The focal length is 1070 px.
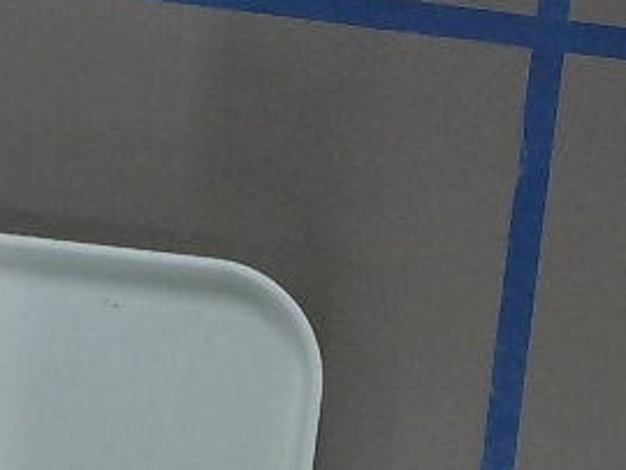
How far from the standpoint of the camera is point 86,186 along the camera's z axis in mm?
331

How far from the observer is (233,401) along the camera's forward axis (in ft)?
1.07

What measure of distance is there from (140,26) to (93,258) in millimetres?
71

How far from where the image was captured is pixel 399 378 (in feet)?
1.07

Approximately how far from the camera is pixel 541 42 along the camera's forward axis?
12.58 inches

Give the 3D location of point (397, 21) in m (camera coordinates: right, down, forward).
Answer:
(0.026, -0.065, 0.323)

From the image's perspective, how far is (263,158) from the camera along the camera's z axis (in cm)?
32.7

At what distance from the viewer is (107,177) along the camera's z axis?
331 millimetres

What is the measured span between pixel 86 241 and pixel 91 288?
0.01 metres

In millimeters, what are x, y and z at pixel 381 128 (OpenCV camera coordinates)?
(21, -32, 324)

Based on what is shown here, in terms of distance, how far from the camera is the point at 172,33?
328 mm

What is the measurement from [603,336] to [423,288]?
0.06m

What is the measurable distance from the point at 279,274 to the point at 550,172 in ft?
0.29

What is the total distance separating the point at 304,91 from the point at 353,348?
0.08 metres

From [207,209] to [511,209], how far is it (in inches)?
3.61

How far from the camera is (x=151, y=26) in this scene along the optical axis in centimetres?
32.9

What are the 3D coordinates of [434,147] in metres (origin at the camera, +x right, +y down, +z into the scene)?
(0.037, -0.027, 0.323)

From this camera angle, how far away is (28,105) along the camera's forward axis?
13.07 inches
